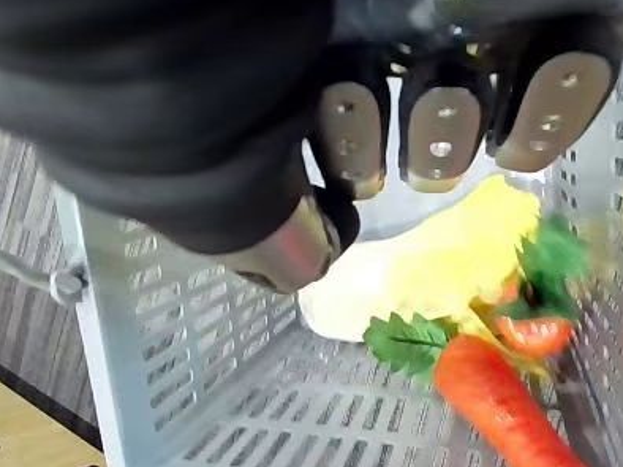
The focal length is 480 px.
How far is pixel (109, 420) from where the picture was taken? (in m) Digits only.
0.275

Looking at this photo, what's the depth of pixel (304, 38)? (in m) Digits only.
0.060

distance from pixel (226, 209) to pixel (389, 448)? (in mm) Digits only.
250

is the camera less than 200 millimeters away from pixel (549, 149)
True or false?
true

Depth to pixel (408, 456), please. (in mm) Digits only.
275

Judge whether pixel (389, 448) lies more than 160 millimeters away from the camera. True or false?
true

